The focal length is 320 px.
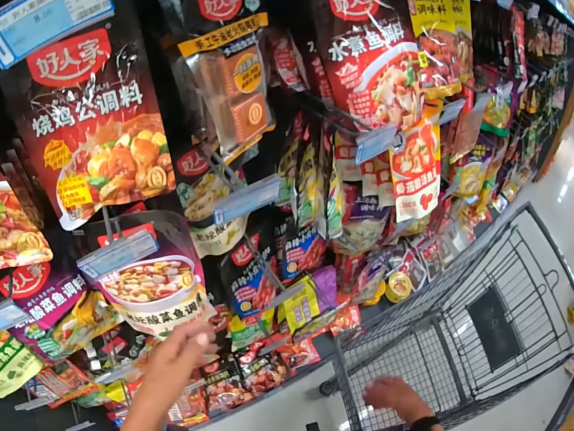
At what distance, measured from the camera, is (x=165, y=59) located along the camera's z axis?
36.0 cm

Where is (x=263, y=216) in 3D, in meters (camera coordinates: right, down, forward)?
(-0.055, 0.002, 0.749)

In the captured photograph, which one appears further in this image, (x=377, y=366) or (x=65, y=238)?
(x=377, y=366)

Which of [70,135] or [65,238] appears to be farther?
[65,238]

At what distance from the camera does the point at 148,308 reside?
44.5cm

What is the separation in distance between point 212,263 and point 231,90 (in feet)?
1.345

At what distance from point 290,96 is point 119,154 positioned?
0.327 meters

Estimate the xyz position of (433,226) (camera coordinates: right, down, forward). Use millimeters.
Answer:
(730, 35, 1439)

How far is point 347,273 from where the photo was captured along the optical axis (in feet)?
3.554

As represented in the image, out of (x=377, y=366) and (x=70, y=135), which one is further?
(x=377, y=366)

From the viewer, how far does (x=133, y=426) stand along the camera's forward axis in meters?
0.287

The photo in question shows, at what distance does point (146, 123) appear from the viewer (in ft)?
1.043

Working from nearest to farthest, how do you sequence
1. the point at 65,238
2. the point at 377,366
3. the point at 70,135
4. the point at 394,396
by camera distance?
the point at 70,135, the point at 65,238, the point at 394,396, the point at 377,366

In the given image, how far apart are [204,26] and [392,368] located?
1109 millimetres

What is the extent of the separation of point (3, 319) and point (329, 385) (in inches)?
50.11

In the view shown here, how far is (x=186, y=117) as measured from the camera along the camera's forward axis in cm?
46.1

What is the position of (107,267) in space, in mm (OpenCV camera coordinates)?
(-189, 55, 293)

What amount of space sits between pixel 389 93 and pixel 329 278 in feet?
2.197

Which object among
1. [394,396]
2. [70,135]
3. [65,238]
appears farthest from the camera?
[394,396]

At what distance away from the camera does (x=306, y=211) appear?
2.152ft

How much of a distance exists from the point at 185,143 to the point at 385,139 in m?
0.310

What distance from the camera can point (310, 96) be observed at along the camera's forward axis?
1.688 ft

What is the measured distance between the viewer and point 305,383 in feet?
4.387
